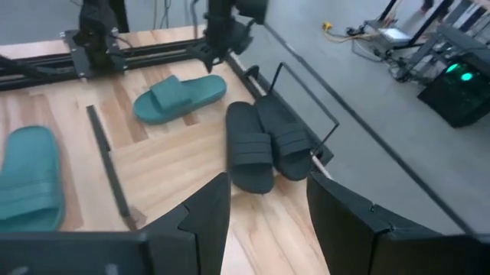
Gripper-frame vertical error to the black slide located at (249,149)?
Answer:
Move 14.5 centimeters down.
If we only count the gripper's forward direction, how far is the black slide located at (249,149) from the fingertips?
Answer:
About 37.5 centimeters along the axis.
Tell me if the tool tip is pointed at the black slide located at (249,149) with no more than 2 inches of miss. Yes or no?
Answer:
No.
